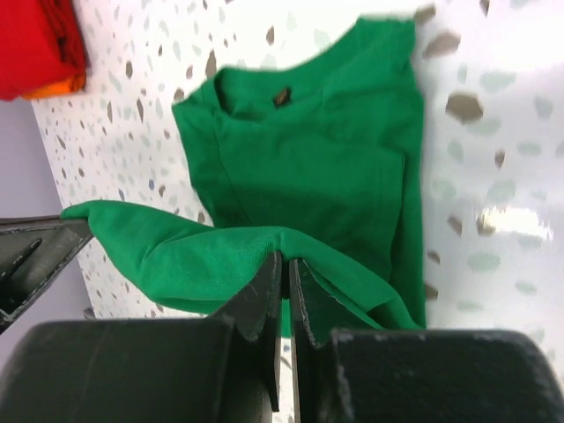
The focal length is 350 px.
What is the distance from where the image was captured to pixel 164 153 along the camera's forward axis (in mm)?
398

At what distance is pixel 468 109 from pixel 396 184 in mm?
61

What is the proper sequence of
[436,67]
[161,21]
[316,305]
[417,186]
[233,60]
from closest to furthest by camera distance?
1. [316,305]
2. [436,67]
3. [417,186]
4. [233,60]
5. [161,21]

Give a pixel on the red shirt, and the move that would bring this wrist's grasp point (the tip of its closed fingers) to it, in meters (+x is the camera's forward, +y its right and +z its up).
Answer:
(33, 40), offset (0.259, -0.303, 0.229)

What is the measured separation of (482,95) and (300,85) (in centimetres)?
12.3

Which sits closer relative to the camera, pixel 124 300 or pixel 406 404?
pixel 406 404

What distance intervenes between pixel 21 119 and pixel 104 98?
281mm

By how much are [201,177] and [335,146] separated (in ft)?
0.464

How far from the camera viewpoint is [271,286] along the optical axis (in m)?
0.101

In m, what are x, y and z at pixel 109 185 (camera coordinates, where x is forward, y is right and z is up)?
(0.507, -0.264, 0.046)

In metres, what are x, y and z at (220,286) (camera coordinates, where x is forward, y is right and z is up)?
(0.164, -0.032, -0.033)

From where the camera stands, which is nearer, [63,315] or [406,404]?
[406,404]

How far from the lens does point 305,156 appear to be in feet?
0.883

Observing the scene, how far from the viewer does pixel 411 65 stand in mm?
210

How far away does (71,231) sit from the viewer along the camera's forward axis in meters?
0.241

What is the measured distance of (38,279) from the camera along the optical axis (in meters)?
0.239

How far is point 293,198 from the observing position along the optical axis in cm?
28.3

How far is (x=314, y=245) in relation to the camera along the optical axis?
0.148m
